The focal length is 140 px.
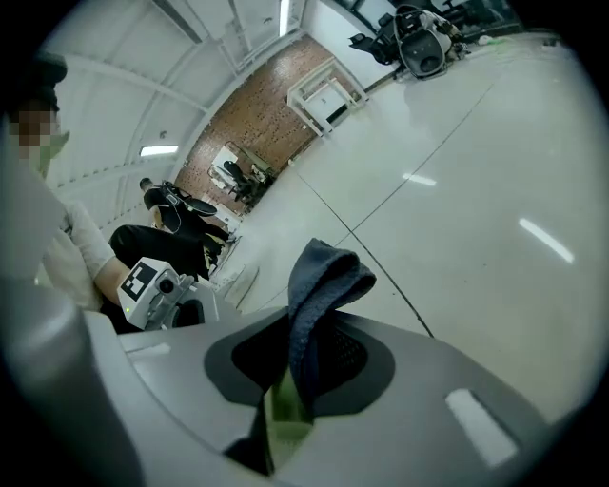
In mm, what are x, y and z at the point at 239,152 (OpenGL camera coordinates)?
(-1674, 2162, -3103)

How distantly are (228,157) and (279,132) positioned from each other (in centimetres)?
141.9

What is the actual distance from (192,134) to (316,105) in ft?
10.981

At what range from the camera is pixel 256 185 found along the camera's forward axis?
10.193ft

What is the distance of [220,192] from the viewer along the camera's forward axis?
3.561 m

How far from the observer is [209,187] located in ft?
11.406

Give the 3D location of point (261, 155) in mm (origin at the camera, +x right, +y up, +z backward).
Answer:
(-1144, 2124, -3280)

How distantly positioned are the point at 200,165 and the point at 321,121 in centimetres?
354.3

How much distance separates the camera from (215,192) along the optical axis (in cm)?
355.1

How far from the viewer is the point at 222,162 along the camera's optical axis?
314.5 centimetres

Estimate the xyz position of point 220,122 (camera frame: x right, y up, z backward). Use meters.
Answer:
(-2.222, 3.023, -2.782)

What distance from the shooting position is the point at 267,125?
298.6cm

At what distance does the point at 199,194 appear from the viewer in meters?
3.517

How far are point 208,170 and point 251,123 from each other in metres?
1.680

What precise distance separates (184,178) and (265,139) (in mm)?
2638

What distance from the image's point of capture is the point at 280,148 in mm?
3260

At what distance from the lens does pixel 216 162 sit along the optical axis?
3.129m
